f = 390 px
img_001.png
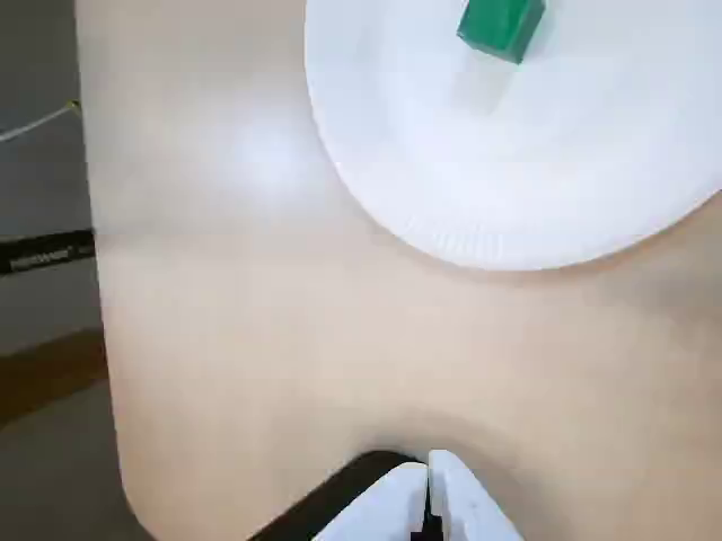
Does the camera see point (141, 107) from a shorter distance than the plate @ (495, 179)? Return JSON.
{"estimate": false}
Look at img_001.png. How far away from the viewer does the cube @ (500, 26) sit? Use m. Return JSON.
{"estimate_m": 0.143}
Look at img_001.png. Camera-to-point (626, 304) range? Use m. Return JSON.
{"estimate_m": 0.164}
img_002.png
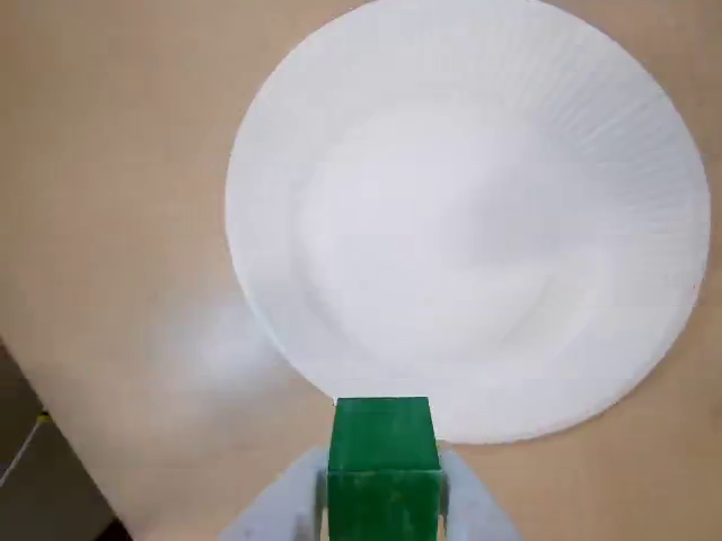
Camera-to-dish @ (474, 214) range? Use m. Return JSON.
{"estimate_m": 0.153}
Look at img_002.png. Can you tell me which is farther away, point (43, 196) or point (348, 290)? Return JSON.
{"estimate": "point (43, 196)"}
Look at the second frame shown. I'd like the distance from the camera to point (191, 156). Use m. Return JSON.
{"estimate_m": 0.178}
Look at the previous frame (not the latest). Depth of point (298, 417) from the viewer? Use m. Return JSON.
{"estimate_m": 0.278}
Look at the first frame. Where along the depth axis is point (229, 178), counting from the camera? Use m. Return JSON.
{"estimate_m": 0.243}
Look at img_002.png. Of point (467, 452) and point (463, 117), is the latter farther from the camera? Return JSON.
{"estimate": false}
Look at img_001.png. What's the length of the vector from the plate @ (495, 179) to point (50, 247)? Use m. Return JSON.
{"estimate_m": 0.386}
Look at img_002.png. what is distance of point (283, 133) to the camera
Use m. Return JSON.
{"estimate_m": 0.157}
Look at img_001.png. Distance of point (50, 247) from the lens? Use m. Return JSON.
{"estimate_m": 0.365}
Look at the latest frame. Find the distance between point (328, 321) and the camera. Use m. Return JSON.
{"estimate_m": 0.188}
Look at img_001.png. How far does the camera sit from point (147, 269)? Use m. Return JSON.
{"estimate_m": 0.309}
